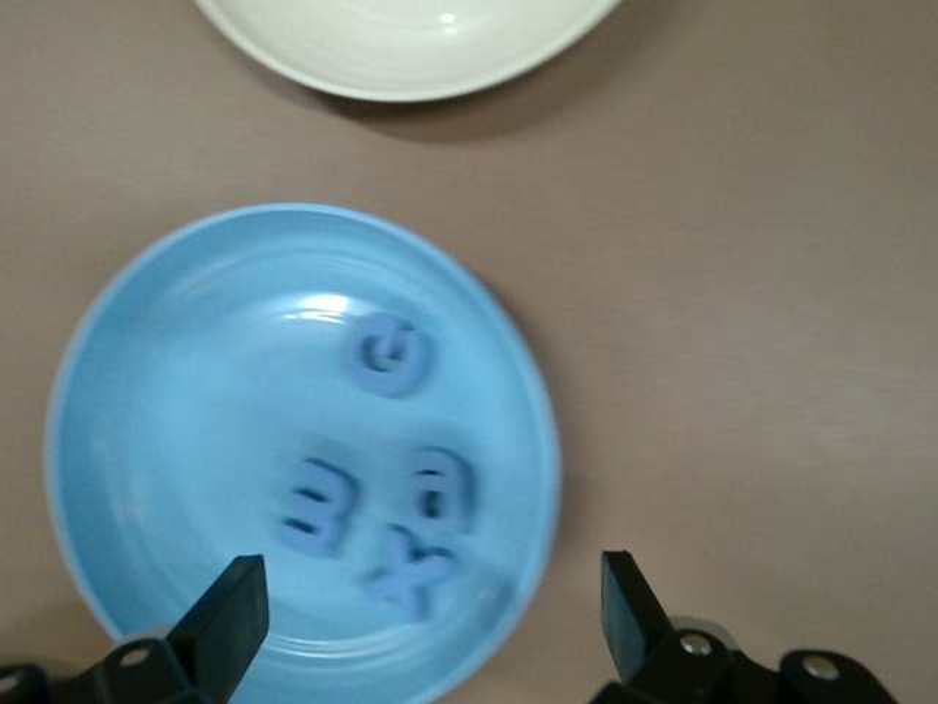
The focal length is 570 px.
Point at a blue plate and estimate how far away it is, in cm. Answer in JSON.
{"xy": [295, 387], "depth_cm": 23.5}
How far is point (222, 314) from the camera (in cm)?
23.5
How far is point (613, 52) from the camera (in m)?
0.217
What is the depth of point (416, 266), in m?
0.214
